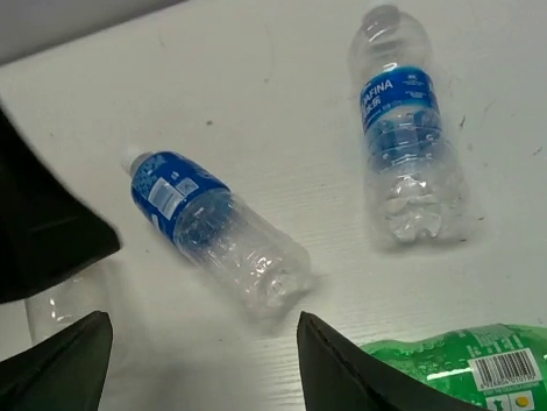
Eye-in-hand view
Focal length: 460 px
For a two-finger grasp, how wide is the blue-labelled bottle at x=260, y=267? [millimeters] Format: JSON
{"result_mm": 64}

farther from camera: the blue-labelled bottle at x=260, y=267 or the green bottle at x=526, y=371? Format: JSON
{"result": "blue-labelled bottle"}

